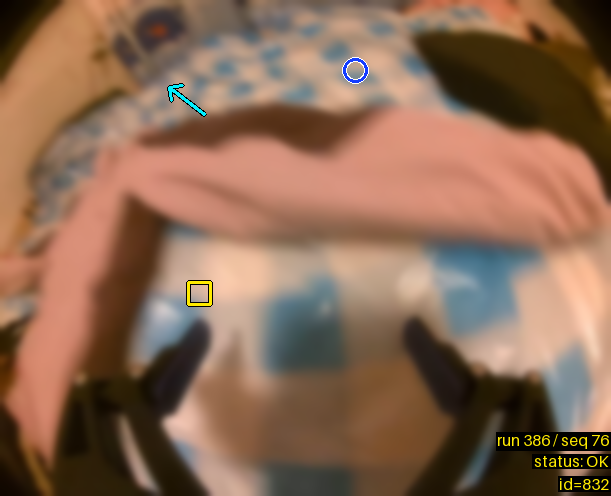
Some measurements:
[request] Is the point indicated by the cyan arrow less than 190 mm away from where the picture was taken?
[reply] No
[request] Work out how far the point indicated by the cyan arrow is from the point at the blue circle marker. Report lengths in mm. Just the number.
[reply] 496
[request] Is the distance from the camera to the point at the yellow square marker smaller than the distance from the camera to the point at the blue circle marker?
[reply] Yes
